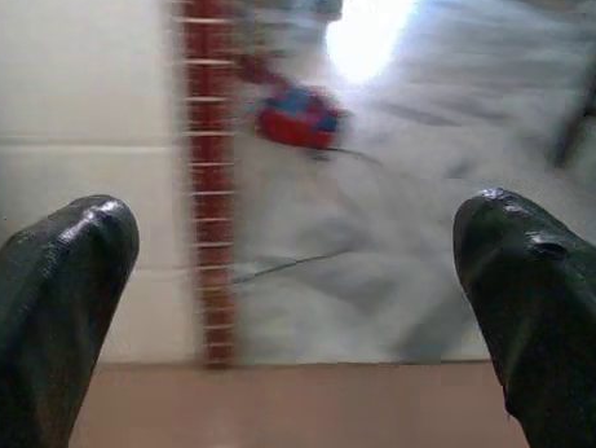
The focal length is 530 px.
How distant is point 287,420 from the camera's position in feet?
2.935

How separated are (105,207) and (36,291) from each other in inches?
1.15

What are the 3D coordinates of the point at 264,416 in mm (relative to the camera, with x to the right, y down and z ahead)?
(-57, 320, 896)

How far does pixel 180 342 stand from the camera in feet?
2.985

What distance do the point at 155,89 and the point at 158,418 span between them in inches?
21.66

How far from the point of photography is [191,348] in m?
0.920

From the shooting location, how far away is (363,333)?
1031 millimetres

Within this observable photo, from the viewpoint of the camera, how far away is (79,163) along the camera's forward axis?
2.218 feet

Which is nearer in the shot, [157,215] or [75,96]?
[75,96]

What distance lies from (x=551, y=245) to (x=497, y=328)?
0.057ft

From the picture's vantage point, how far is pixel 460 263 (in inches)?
4.04

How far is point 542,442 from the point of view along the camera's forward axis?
77 millimetres

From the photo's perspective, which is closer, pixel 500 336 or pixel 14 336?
pixel 14 336

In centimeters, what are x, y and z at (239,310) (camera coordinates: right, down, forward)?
(-11.5, 17.0, 105.1)

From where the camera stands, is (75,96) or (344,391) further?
(344,391)

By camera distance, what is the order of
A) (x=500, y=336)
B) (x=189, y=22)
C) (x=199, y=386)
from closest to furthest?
(x=500, y=336), (x=189, y=22), (x=199, y=386)

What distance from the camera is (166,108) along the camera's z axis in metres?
0.639

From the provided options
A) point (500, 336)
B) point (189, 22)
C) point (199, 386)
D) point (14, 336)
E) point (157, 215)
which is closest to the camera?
point (14, 336)

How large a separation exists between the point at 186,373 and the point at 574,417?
0.928 m

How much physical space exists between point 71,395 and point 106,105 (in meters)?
0.614

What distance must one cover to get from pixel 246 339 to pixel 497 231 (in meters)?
0.943

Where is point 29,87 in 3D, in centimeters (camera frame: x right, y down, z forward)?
(-32.1, -16.3, 60.1)

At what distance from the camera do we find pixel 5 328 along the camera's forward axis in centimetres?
5.9
